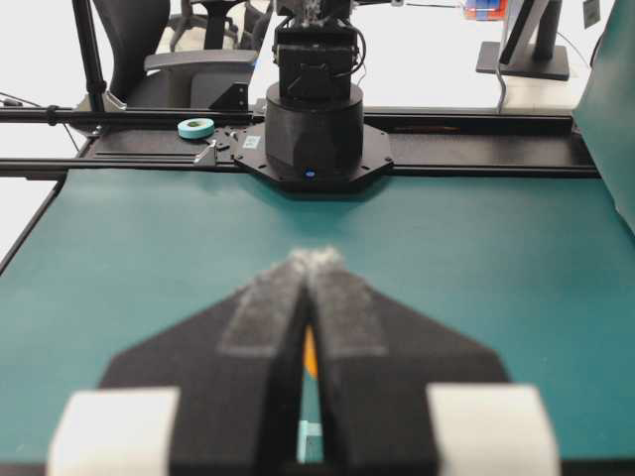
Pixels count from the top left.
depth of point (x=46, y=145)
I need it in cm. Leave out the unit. 94
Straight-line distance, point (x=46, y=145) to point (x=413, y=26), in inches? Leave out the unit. 27
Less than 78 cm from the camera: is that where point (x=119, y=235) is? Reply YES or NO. YES.
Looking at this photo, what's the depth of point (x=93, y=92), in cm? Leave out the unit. 84
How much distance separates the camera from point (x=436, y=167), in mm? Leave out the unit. 703
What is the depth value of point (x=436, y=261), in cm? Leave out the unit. 56
